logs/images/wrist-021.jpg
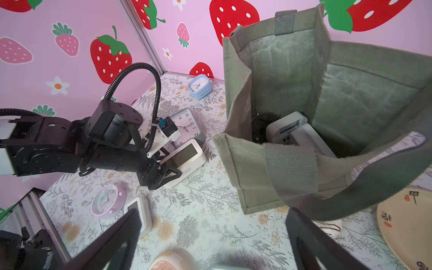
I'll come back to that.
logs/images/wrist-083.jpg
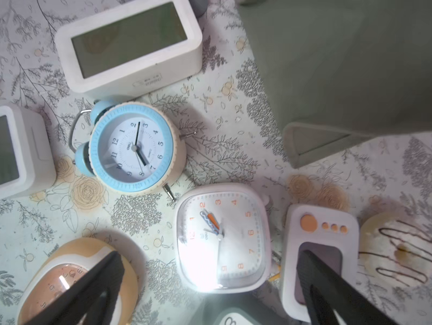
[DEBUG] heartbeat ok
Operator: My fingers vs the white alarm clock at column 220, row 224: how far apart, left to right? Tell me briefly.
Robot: My estimate is 0.009 m to the right.
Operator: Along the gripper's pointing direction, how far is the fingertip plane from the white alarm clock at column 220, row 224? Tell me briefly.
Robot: Around 0.070 m to go.
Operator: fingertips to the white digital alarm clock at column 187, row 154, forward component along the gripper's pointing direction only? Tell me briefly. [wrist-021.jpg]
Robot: About 0.297 m.
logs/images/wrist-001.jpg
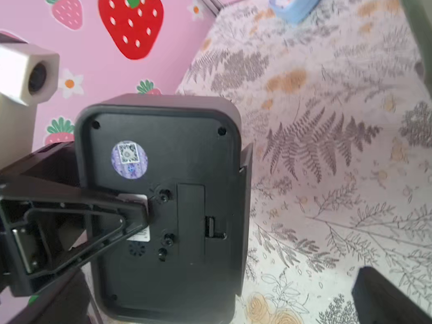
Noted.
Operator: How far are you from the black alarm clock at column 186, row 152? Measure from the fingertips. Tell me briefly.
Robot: 0.062 m, roughly.
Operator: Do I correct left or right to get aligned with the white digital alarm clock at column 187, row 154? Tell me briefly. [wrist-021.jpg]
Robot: My answer: left.
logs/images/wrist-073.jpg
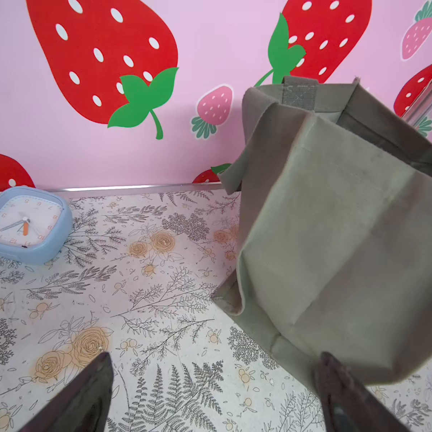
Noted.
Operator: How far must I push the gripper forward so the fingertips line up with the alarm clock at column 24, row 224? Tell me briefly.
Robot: Around 0.223 m forward.
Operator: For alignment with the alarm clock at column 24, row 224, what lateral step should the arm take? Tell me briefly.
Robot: Just about 0.255 m to the left.
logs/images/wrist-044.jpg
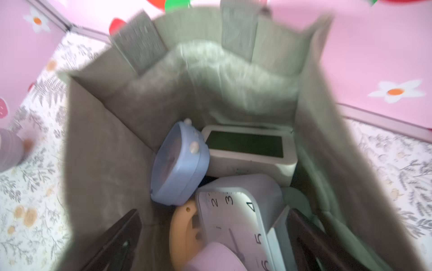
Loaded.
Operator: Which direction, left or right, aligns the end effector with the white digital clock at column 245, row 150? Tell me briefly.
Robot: Pretty sure it's right.
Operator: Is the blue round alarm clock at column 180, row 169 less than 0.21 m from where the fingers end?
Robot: Yes.
